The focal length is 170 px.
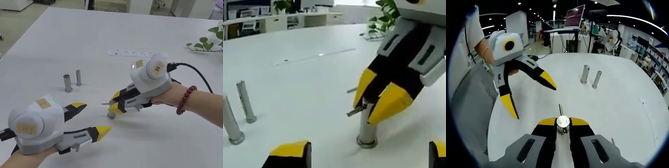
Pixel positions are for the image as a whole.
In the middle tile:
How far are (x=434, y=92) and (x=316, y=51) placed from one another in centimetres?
38.8

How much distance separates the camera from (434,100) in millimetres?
269

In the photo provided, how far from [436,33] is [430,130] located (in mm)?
139

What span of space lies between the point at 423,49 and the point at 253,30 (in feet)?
15.25

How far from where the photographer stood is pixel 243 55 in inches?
20.68

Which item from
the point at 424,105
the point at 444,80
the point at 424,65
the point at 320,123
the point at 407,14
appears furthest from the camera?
the point at 444,80

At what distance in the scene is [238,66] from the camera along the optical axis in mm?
424

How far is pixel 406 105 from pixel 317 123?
0.13 metres

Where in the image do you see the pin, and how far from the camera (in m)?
(366, 132), 0.176 m

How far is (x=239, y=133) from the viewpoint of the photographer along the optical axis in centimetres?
18.8

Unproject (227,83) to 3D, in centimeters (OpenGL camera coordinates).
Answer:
(-25.9, -0.4, -33.3)

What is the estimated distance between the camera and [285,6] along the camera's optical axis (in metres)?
3.05

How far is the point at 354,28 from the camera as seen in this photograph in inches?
43.09

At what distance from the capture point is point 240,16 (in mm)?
3952

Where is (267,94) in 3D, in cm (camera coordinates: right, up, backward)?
(-12.8, -2.2, -29.6)

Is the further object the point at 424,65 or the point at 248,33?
the point at 248,33

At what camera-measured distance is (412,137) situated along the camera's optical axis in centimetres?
19.2

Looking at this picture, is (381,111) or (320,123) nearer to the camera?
(381,111)
